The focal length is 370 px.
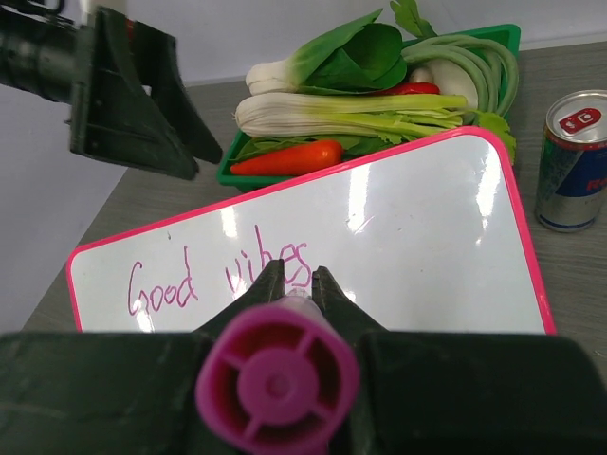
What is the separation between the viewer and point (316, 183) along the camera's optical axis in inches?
11.23

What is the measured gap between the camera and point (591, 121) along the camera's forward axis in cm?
26.2

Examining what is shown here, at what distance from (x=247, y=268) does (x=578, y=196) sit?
11.01 inches

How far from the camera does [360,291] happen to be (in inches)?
10.56

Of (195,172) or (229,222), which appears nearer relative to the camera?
(195,172)

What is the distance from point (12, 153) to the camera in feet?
2.214

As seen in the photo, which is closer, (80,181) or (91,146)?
(91,146)

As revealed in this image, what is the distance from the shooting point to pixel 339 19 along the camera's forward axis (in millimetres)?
588

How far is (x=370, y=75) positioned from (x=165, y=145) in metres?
0.275

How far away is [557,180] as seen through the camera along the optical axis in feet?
0.989

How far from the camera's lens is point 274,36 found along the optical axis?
673 mm

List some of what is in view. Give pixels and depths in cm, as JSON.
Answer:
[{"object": "magenta marker", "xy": [277, 380], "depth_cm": 4.5}]

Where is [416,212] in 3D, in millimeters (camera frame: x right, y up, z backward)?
(78, 10, -259)

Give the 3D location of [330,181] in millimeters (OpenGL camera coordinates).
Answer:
(19, 34, -281)

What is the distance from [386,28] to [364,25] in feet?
0.139

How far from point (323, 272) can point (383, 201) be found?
0.486 ft

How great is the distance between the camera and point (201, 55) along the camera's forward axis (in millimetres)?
801

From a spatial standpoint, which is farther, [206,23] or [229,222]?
[206,23]
